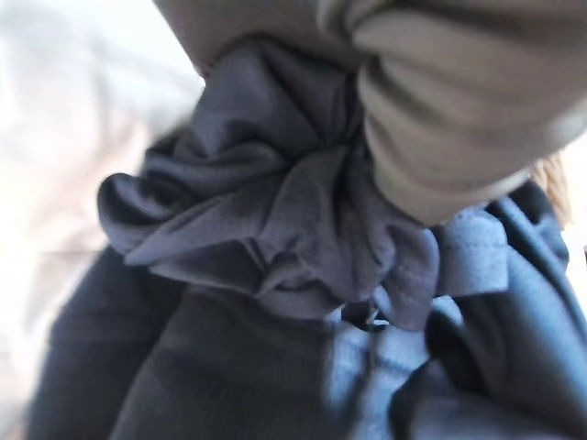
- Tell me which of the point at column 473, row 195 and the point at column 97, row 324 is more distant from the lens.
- the point at column 97, row 324
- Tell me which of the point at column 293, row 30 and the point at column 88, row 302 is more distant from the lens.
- the point at column 88, row 302
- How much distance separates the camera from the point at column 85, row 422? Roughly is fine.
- 8 cm
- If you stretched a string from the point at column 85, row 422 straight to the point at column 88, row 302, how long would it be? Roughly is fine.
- 3 cm
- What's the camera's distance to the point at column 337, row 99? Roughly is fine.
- 7 cm
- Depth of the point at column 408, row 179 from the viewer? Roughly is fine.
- 6 cm
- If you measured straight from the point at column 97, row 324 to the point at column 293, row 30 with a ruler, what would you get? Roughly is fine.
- 10 cm
